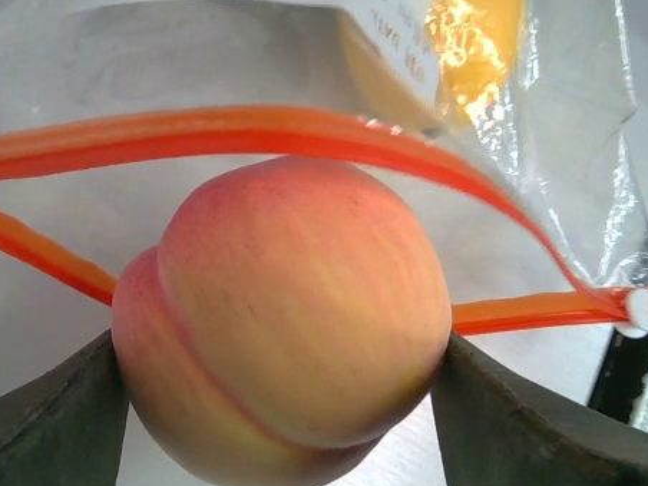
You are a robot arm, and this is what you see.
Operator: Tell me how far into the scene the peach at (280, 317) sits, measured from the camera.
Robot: About 10.3 centimetres.
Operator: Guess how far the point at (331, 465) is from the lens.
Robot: About 11.7 centimetres.
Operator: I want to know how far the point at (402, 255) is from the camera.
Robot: About 11.3 centimetres.
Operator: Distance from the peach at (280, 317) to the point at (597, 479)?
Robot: About 5.6 centimetres.
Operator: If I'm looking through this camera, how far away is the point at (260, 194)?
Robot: About 11.2 centimetres.
